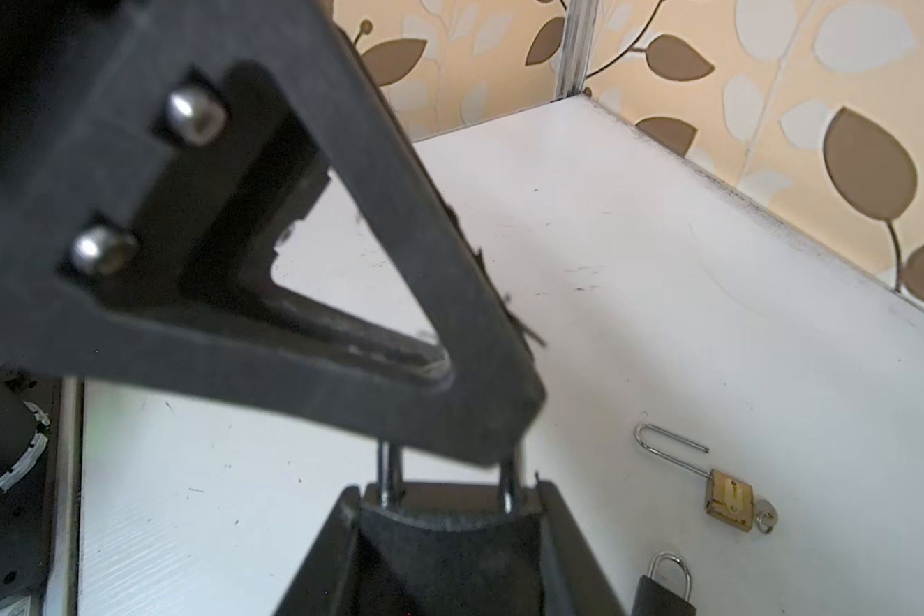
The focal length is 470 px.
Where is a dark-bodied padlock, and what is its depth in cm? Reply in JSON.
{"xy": [664, 613], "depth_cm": 27.5}
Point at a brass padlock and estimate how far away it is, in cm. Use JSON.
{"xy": [728, 500], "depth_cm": 32.0}
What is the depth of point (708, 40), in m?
0.60
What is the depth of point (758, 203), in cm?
59.9
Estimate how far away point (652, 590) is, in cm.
28.3
